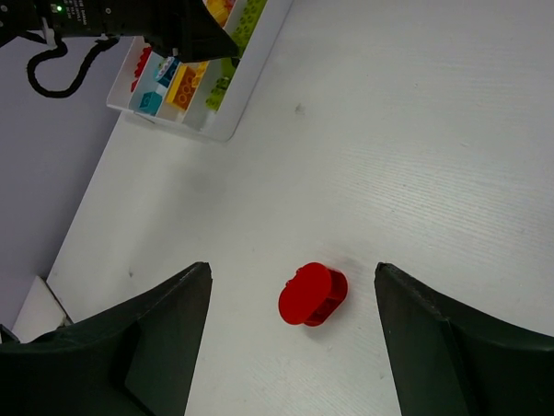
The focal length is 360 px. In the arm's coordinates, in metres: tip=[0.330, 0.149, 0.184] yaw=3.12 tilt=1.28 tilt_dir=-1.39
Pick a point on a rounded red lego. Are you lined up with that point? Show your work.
Rounded red lego: at (316, 292)
Where the gripper would land if lowered vertically: (423, 312)
Gap right in the picture ~ -0.081 m
Gap up in the picture ~ 0.020 m
Picture right, in the arm's axes = (cos(yaw), sin(yaw)) = (cos(3.12), sin(3.12)) = (-1.000, 0.022)
Picture up, in the arm's axes = (-sin(yaw), cos(yaw)) = (-0.022, -1.000)
Move = gap right * picture right + gap up * picture up = -0.081 * (-1.000, 0.022) + 0.020 * (-0.022, -1.000) = (0.081, -0.022) m
Goal = tip + move = (0.330, 0.149) + (0.081, -0.022) = (0.411, 0.127) m
Length of the move = sqrt(0.081**2 + (-0.022)**2) = 0.084 m
Lined up (within 0.02 m)? 0.084 >= 0.02, so no
